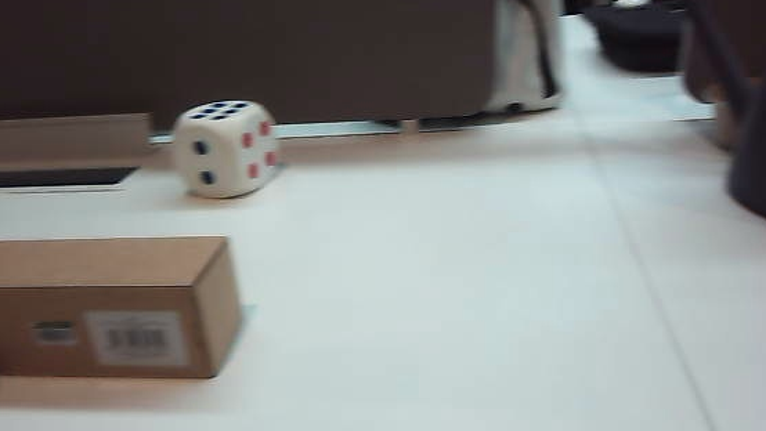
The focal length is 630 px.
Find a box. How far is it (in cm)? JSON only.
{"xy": [73, 307], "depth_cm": 38.1}
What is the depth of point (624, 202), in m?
0.551
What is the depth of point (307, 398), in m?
0.365
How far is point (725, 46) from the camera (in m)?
0.581
